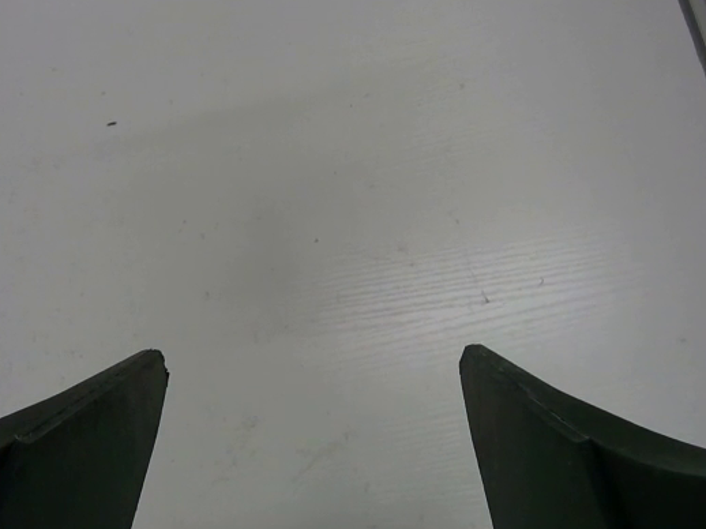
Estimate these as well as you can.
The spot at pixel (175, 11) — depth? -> 0.448 m from the camera.
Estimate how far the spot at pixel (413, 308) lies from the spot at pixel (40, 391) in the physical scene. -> Somewhere around 0.277 m.
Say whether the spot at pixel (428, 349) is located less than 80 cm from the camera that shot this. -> yes
